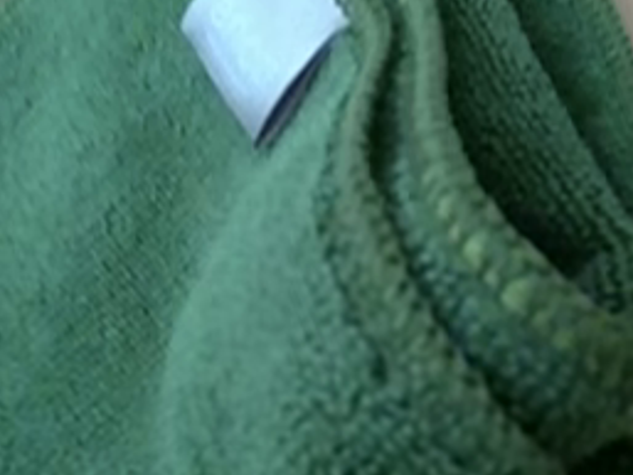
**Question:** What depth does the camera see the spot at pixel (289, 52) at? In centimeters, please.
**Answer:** Approximately 15.1 cm.

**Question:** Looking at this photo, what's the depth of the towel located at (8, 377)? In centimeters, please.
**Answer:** About 17.6 cm.

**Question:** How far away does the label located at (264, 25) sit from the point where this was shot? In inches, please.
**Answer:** 6.1 in or so.

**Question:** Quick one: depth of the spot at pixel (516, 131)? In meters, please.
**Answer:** I'd estimate 0.136 m.

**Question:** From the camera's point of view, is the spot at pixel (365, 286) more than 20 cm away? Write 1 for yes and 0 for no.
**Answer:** 0

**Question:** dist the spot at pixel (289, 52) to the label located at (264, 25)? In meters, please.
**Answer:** Roughly 0.008 m in a straight line.

